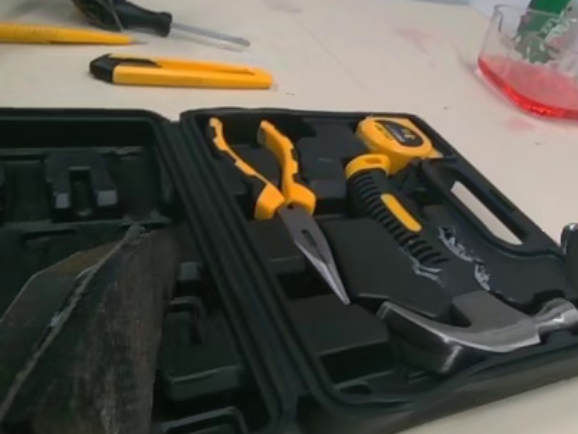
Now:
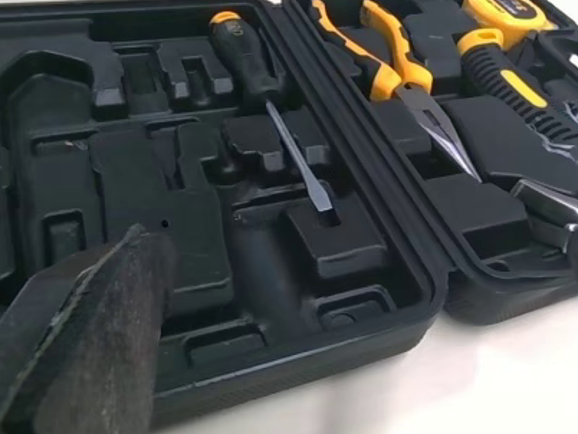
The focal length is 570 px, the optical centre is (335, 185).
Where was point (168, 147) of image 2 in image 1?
[37, 258]
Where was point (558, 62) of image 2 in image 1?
[438, 189]
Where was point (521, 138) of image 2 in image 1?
[392, 261]
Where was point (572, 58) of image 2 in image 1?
[455, 184]
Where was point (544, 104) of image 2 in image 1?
[418, 228]
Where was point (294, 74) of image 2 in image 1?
[179, 189]
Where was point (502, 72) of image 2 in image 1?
[382, 196]
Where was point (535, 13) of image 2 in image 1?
[422, 142]
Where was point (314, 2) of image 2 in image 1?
[211, 121]
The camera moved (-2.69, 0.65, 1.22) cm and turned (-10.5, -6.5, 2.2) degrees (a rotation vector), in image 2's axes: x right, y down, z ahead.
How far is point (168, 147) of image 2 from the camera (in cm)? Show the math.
In image 1: (37, 258)
Lens distortion: small
Without the rotation = (37, 258) rotated by (10.5, 6.5, -2.2) degrees = (118, 162)
Disparity in x = 118 - 168 = -50 px
Pixels from centre = 118 - 335 = -217 px
Depth = (focal length × move right - pixels from centre × move ahead) / disparity = (570 × (-2.69) - (-217) × 1.22) / (-50) = (-1533.3 - (-264.74)) / (-50) = -1268.56 / (-50) = 25.4 cm
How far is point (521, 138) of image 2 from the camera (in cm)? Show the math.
In image 1: (392, 261)
Lens distortion: small
Without the rotation = (392, 261) rotated by (10.5, 6.5, -2.2) degrees = (459, 153)
Disparity in x = 459 - 521 = -62 px
Pixels from centre = 459 - 335 = 124 px
Depth = (focal length × move right - pixels from centre × move ahead) / disparity = (570 × (-2.69) - 124 × 1.22) / (-62) = (-1533.3 - 151.28) / (-62) = -1684.58 / (-62) = 27.2 cm
